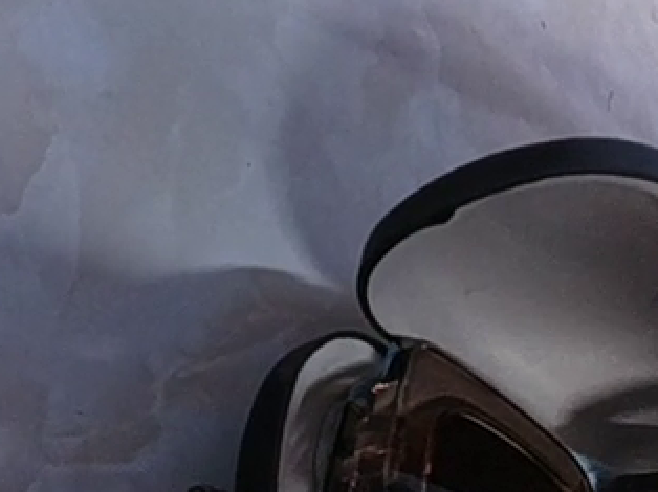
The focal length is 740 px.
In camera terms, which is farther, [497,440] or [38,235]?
[497,440]

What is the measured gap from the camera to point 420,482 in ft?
0.408

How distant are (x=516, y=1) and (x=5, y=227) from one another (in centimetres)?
13.8

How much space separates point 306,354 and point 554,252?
0.153ft

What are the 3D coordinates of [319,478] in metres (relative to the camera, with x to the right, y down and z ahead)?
(-0.001, 0.037, 0.115)

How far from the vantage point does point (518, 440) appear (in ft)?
0.464

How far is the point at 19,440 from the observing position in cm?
10.1

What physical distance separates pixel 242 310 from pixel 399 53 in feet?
0.211

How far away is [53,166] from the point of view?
0.344 feet

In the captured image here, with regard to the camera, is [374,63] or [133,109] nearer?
[133,109]

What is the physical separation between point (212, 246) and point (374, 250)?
2.7 centimetres

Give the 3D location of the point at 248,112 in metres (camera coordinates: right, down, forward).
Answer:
(-0.014, -0.023, 0.127)

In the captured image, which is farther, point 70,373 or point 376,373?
point 376,373

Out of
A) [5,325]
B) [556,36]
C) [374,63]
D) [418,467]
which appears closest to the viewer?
[5,325]

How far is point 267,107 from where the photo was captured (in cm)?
12.9

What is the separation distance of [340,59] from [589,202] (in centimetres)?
5.6

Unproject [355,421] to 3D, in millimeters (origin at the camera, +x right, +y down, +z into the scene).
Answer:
(5, 30, 122)

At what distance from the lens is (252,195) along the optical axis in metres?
0.128

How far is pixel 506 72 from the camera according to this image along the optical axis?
174 millimetres

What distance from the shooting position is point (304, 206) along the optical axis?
0.442 feet

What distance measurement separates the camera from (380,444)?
0.394 ft

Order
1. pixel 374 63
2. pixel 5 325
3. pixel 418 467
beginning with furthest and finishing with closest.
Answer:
pixel 374 63 → pixel 418 467 → pixel 5 325

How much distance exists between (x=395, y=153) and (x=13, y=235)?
3.10 inches
